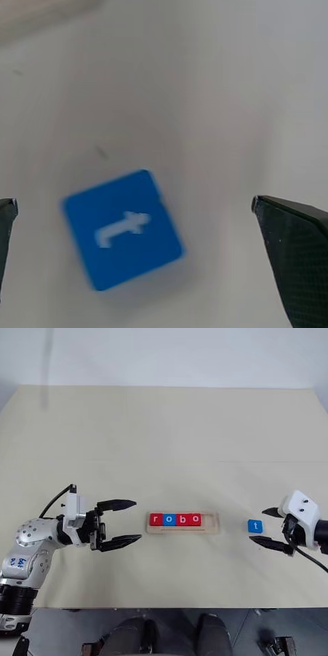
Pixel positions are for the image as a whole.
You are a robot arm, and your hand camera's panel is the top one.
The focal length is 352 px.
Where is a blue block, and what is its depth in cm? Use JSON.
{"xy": [123, 229], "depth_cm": 11.5}
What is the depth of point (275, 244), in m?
0.092
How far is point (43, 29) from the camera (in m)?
0.152
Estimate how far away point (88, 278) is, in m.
0.118
